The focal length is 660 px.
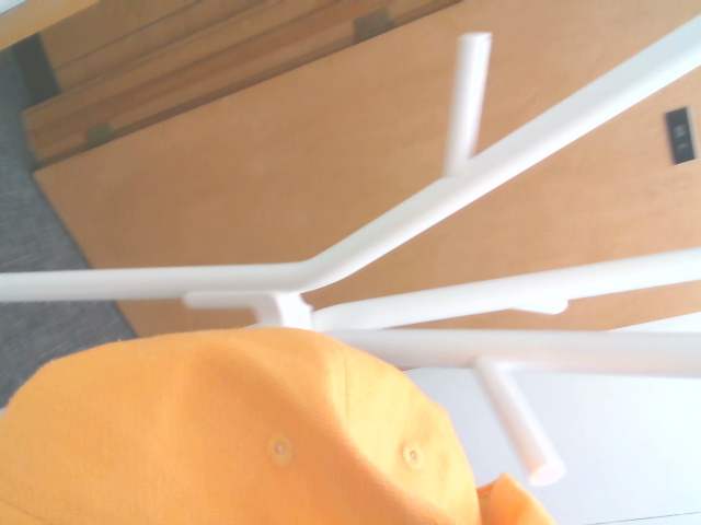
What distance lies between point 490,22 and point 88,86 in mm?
1038

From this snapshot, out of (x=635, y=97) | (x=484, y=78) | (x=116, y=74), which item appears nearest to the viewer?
(x=635, y=97)

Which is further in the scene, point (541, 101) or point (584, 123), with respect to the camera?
point (541, 101)

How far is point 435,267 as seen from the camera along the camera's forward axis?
179.3 cm

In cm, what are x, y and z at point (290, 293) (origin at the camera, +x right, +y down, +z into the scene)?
(-3.5, 2.2, 38.1)

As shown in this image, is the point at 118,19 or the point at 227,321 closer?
the point at 118,19

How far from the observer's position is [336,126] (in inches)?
63.05

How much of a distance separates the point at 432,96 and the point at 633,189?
52.0 centimetres

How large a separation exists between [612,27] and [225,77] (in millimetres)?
886

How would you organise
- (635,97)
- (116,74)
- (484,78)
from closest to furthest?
(635,97)
(484,78)
(116,74)

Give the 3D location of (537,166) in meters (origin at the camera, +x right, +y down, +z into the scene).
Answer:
(0.441, -0.214, 1.588)

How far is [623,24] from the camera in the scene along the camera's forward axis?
137.5 centimetres

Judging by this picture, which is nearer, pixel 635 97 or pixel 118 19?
pixel 635 97

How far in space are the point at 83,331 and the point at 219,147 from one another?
28.36 inches

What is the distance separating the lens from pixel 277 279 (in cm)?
37.5

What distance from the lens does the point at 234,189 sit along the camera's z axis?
173.3cm

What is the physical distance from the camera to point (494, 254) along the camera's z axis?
173.1cm

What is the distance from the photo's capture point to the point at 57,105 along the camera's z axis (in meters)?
1.798

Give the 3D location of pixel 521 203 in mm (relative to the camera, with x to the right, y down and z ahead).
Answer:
(419, -129, 1642)

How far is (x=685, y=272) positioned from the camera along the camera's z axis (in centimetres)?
37.4

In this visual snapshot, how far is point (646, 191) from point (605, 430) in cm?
73.2

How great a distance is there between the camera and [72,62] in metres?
1.776

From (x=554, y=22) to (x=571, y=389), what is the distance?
104.0 centimetres
